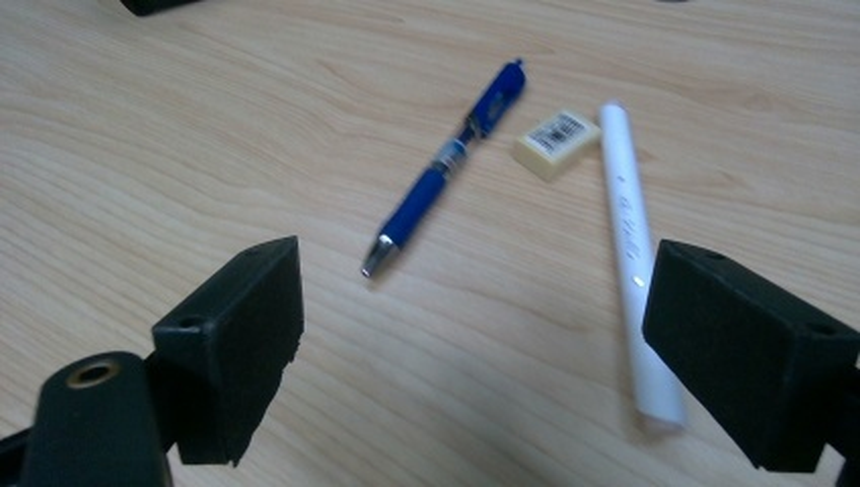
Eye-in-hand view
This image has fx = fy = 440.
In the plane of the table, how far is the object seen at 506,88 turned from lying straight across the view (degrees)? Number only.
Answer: 59
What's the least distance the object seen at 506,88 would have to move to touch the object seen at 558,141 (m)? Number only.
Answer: 0.015
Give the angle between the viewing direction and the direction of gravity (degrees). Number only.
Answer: 35
